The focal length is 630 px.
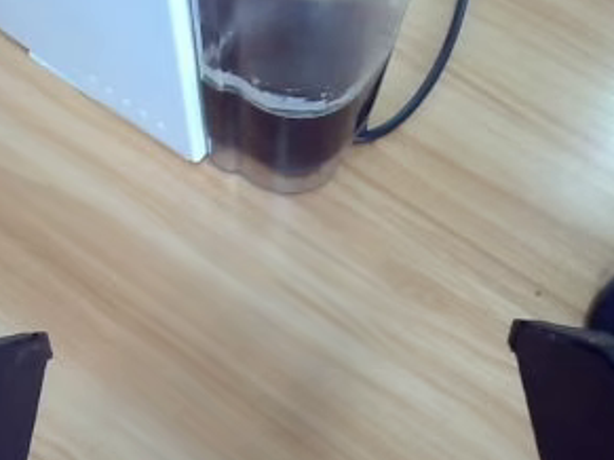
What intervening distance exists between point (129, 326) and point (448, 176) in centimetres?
20.1

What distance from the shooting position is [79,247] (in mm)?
341

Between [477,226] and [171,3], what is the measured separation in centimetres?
20.2

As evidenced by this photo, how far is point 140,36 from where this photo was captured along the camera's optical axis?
29.9cm

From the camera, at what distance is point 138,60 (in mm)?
319

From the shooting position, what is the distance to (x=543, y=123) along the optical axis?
1.331 feet

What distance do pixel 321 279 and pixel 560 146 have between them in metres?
0.168

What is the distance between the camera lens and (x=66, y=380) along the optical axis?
0.308m

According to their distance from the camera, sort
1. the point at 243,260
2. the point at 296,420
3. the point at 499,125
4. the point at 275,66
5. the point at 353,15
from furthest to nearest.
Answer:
the point at 499,125
the point at 243,260
the point at 296,420
the point at 275,66
the point at 353,15

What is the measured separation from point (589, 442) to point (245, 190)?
0.938 ft

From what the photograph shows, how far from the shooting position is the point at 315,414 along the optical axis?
1.027 ft

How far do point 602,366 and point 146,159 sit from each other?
31.0 cm

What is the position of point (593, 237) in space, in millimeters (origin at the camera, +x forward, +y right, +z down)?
(375, 163, 6)

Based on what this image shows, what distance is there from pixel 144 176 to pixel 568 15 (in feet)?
0.940

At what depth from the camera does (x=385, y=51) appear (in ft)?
1.018

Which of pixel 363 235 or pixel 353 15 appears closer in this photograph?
pixel 353 15

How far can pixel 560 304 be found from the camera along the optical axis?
35.4 cm

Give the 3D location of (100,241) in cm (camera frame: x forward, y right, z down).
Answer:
(34.4, -11.3, 0.6)

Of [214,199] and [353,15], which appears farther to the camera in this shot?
[214,199]

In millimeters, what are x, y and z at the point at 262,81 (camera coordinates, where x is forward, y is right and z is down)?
(291, -20, -63)

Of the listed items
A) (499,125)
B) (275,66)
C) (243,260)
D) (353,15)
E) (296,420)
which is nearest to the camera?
(353,15)

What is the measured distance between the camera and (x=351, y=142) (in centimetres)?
38.5

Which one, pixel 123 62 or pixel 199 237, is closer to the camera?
pixel 123 62
